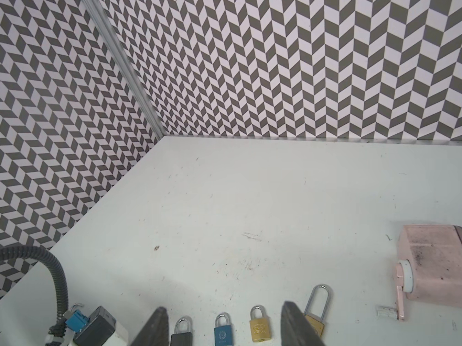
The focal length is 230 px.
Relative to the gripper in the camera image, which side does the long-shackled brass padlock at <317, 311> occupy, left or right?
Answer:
right
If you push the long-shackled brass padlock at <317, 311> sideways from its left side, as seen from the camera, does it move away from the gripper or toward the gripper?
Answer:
away from the gripper
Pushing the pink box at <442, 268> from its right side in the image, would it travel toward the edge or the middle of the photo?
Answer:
the middle
